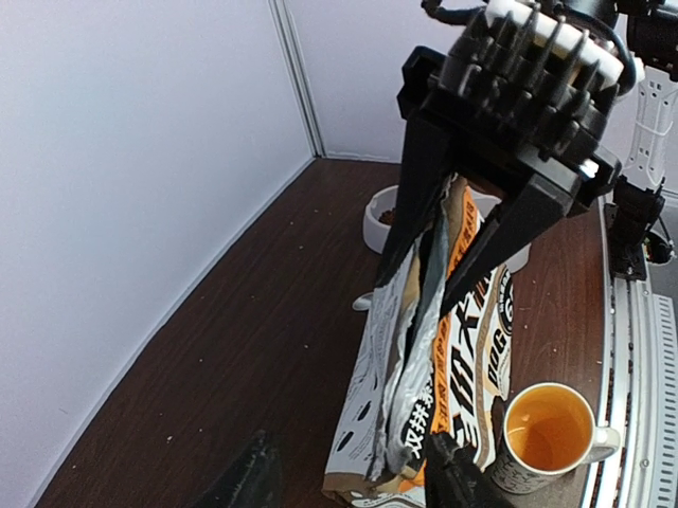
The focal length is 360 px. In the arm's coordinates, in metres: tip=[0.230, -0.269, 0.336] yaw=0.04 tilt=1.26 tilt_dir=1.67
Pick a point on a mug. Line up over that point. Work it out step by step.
Mug: at (552, 434)
Going straight down, the gripper lands at: (379, 488)
Error right in the picture ≈ 0.168 m
Error up in the picture ≈ 0.078 m
Picture right, in the arm's axes = (cos(yaw), sin(yaw)) = (cos(0.04), sin(0.04)) = (0.999, 0.040)
Picture up, in the arm's axes = (-sin(yaw), cos(yaw)) = (-0.040, 0.999)
Move = error right × picture right + error up × picture up = 0.168 × (0.999, 0.040) + 0.078 × (-0.040, 0.999) = (0.165, 0.085) m
Target = tip + move = (0.230, -0.269) + (0.165, 0.085) = (0.395, -0.184) m
Distance to move = √(0.165² + 0.085²) = 0.186 m
Lined up already (within 0.02 m)? 0.186 ≥ 0.02, so no
